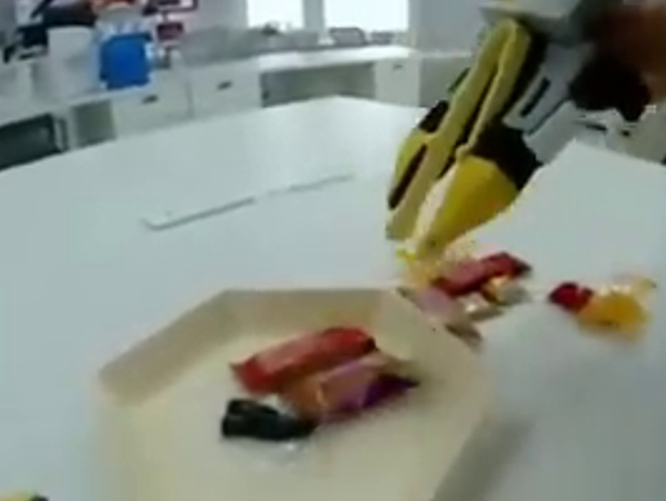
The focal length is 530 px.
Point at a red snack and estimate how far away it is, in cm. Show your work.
Pixel: (299, 356)
Edges: (240, 382), (364, 332)
Size in the image = √((364 − 240)² + (382 − 332)²) = 134 px
Real size ≈ 8.3 cm
Depth = focal length × real size / size in the image = 530 × 8.3 / 134 = 32.8 cm
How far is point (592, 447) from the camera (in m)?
0.257
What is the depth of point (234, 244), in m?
0.518
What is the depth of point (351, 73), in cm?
316.2
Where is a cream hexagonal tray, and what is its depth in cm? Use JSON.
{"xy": [366, 479], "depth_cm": 24.1}
